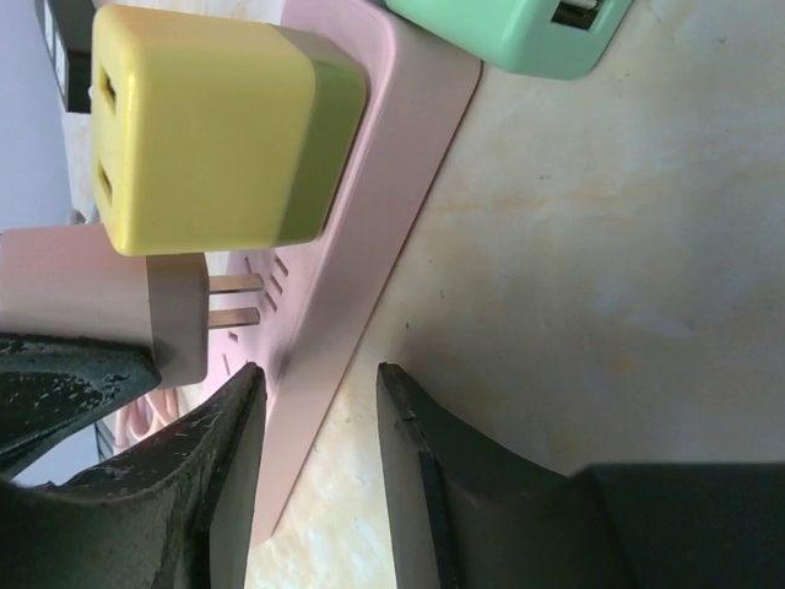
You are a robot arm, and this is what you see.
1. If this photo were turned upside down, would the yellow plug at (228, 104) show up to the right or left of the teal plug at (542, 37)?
right
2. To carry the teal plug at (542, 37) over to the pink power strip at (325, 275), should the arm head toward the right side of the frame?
no
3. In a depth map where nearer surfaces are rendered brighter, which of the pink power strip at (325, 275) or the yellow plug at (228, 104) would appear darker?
the pink power strip
